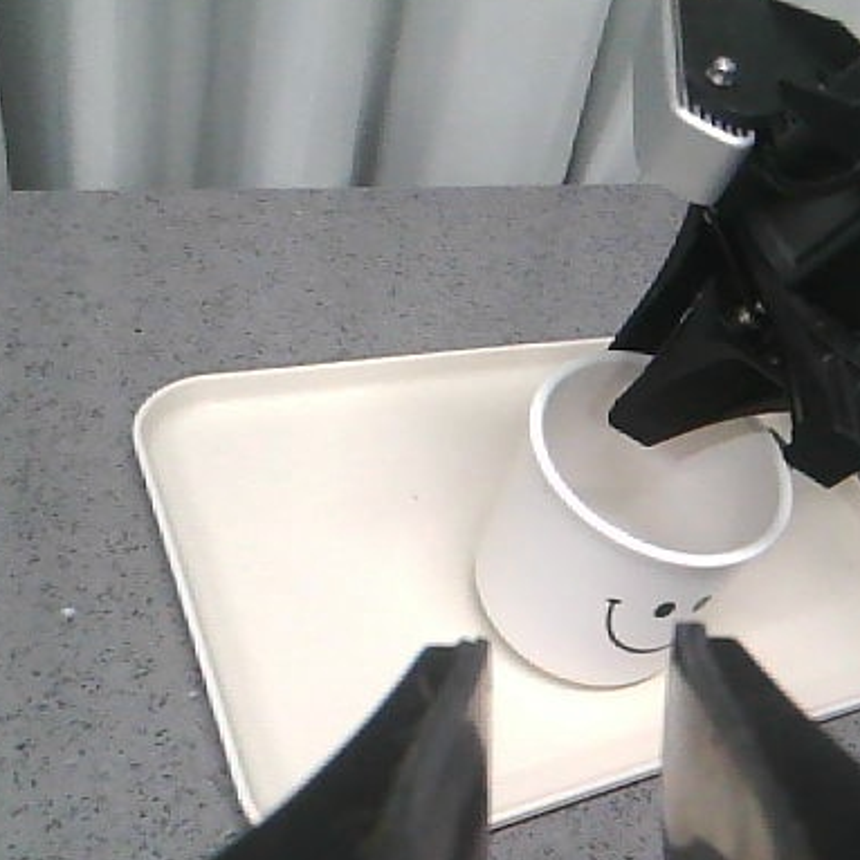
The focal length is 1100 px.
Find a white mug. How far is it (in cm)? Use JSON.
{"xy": [611, 540], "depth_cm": 32.0}
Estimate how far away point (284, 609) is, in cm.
38.0
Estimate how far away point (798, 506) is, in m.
0.500
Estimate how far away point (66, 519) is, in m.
0.385
